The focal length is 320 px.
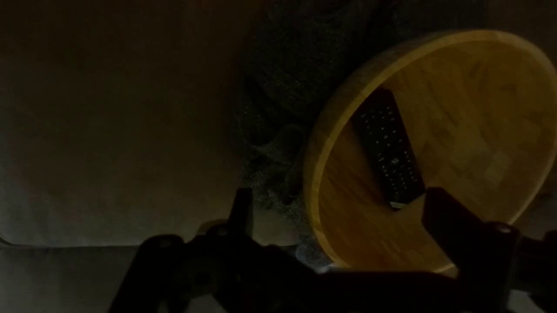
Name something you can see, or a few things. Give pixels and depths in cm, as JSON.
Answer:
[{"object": "remote control", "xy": [390, 148], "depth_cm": 35.3}]

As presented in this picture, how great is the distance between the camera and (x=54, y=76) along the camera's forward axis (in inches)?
13.90

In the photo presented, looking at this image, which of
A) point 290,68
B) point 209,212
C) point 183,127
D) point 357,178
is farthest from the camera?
point 209,212

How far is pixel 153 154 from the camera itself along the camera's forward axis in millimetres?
426

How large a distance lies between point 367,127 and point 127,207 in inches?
13.57

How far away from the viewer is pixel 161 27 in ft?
1.19

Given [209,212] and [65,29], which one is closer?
[65,29]

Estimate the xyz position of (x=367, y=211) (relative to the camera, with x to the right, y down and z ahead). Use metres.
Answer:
(0.100, 0.061, 0.367)

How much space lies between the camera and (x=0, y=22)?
0.32 m

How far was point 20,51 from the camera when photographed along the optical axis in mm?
334

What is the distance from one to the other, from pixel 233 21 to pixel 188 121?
137 mm

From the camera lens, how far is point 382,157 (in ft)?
1.17

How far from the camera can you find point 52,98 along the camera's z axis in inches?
14.23

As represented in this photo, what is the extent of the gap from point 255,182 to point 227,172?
9.4cm

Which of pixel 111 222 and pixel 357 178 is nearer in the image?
pixel 357 178

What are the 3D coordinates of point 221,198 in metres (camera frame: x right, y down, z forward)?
(-0.090, 0.061, 0.489)

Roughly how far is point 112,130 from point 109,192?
0.303 ft

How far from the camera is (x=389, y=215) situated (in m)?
0.37
